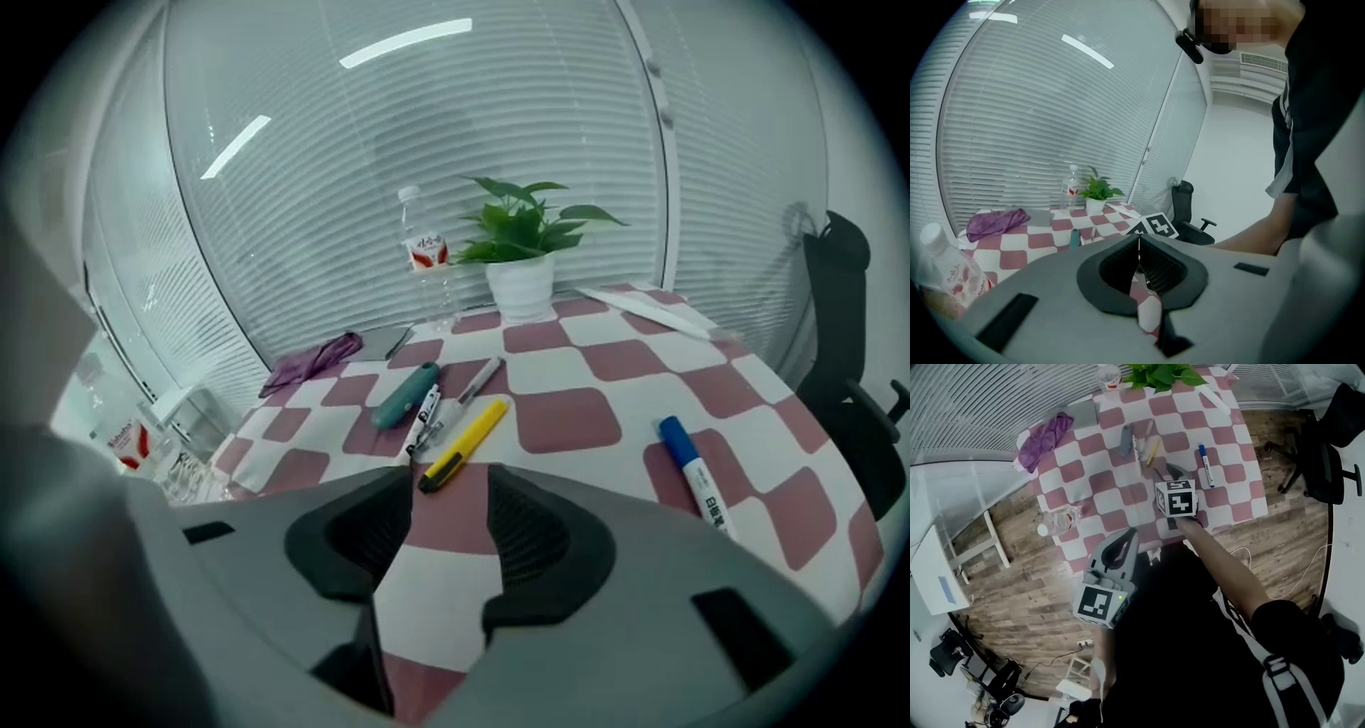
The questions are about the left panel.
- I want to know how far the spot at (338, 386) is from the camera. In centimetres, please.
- Roughly 31.3 centimetres
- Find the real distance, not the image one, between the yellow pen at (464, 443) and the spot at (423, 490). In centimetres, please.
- Roughly 4.7 centimetres
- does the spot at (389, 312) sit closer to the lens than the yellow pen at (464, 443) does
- No
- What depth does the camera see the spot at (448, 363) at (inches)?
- Roughly 11.2 inches
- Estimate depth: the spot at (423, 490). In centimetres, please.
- Roughly 14.3 centimetres
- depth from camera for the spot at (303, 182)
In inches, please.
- Roughly 12.0 inches
